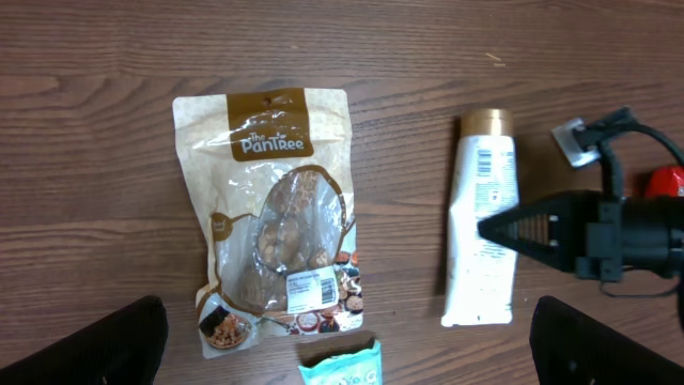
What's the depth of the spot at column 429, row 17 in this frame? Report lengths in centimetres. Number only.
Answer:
35.2
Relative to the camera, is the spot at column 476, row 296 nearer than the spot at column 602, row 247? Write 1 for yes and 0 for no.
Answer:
0
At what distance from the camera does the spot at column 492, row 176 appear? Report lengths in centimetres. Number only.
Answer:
33.1
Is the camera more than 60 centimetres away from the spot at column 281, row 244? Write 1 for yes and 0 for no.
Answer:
0
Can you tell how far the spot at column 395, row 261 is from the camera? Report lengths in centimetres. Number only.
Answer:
35.5
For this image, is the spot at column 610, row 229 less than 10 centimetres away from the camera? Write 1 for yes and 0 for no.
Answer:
0
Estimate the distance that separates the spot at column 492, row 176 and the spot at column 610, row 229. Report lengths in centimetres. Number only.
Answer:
10.4
